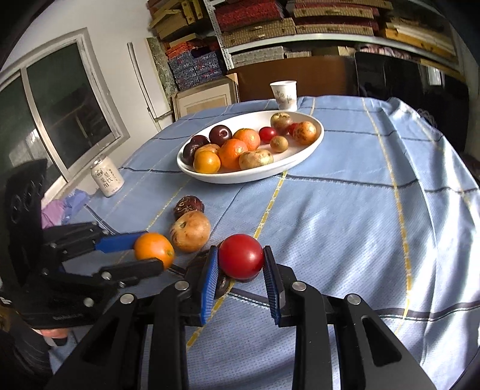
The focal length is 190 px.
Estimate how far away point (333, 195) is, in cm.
20.1
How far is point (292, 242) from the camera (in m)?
0.171
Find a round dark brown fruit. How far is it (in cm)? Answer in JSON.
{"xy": [189, 203], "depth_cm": 22.1}
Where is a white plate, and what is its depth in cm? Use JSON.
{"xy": [255, 121], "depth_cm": 38.8}
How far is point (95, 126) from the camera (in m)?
1.009
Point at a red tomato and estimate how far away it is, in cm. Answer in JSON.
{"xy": [240, 253], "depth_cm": 10.8}
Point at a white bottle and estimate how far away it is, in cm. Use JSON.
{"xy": [104, 171], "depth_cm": 33.2}
